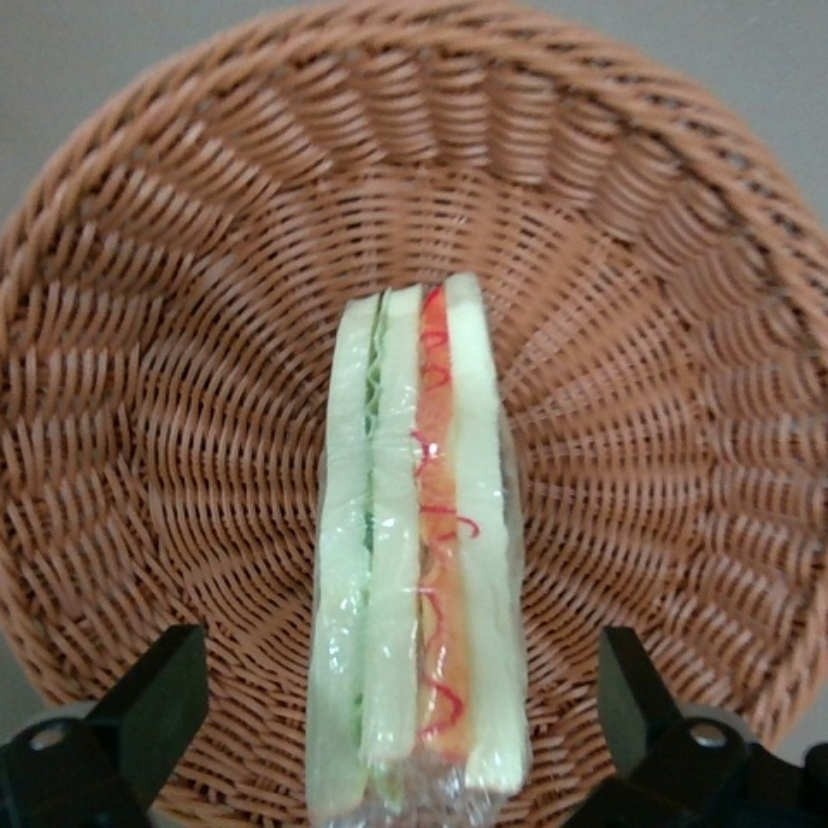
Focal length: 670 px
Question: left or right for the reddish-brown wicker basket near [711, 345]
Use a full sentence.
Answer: Relative to my fingers, the reddish-brown wicker basket near [711, 345] is on my right.

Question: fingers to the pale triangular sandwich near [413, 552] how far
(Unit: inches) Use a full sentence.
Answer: The straight-line distance between the gripper tips and the pale triangular sandwich near [413, 552] is 0.8 inches.

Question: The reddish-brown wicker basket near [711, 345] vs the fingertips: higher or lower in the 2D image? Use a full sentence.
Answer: In the 2D image, the reddish-brown wicker basket near [711, 345] appears higher than the fingertips.

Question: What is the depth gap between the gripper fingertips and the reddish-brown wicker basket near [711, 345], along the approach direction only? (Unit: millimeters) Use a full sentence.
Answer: Moving straight along its axis, the tool tip reaches the level of the reddish-brown wicker basket near [711, 345] after 79 millimeters.

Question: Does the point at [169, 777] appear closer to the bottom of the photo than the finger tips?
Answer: Yes.

